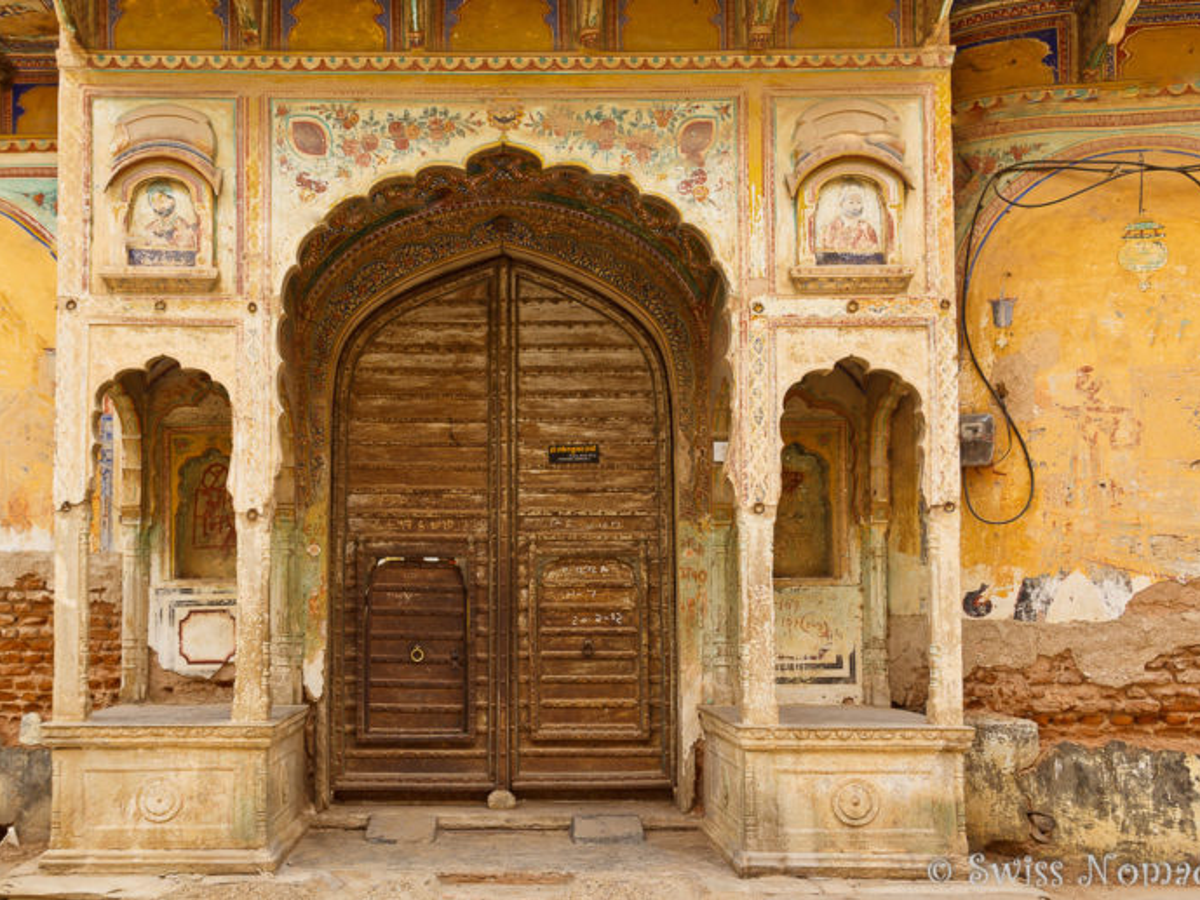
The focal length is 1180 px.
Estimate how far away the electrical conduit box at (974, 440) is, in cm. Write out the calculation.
Opposite edges: (976, 413), (976, 467)
Physical size ≈ 36.2 cm
Apparent size = 467 − 413 = 54 px
Depth = focal length × physical size / apparent size = 1180 × 36.2 / 54 = 791.0 cm
